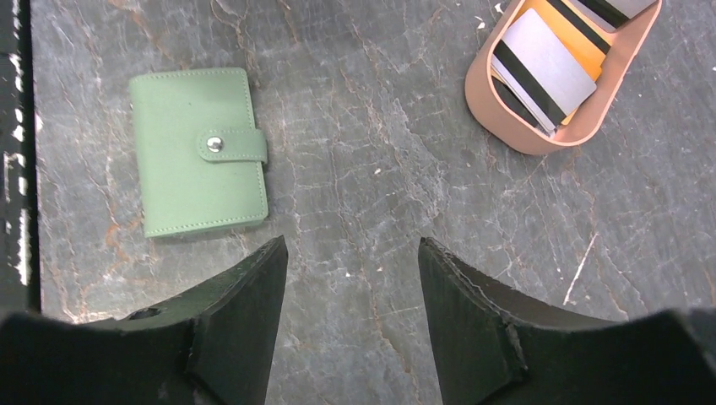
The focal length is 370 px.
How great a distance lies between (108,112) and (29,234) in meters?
0.09

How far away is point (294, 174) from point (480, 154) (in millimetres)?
150

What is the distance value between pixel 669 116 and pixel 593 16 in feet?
0.39

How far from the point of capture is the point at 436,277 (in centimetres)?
12.1

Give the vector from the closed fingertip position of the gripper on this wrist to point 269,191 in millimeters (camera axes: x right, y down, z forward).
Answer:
(-60, -26, 109)

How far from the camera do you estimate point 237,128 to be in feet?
0.79

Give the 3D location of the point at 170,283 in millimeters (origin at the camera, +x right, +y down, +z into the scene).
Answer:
(-122, 52, 240)

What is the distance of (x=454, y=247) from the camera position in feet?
0.92

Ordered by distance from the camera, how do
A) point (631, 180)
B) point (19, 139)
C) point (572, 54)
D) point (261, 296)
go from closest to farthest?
point (261, 296) < point (19, 139) < point (572, 54) < point (631, 180)

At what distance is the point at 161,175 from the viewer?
229 mm

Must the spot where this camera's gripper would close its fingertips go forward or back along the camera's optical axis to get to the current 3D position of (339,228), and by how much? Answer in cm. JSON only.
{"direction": "forward", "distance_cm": 11.6}

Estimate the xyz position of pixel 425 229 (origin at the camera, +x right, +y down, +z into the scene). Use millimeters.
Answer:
(53, 19, 278)

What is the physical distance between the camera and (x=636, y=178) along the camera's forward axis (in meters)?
0.32

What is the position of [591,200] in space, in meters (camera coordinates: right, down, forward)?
(0.202, -0.003, 0.310)

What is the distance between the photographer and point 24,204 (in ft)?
0.75

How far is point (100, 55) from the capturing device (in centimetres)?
24.6

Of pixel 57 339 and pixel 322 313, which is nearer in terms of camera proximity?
pixel 57 339

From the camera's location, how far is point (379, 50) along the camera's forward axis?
11.31 inches

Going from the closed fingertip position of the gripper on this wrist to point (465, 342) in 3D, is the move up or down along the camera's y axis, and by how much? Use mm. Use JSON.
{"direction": "down", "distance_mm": 17}

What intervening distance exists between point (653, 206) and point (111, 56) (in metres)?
0.45

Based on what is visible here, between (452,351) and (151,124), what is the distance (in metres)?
0.22

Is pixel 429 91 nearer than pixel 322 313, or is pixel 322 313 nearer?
pixel 322 313

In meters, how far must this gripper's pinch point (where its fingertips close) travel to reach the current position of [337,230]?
0.12

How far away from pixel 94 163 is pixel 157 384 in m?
0.24

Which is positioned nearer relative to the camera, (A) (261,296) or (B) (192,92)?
(A) (261,296)

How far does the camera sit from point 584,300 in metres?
0.30

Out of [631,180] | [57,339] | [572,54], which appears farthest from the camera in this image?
[631,180]
